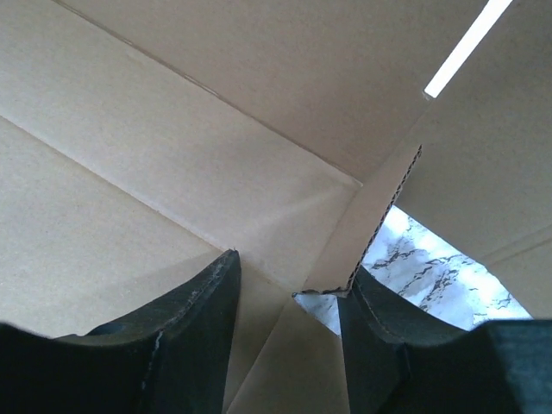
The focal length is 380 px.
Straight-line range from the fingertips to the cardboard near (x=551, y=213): 4 in.
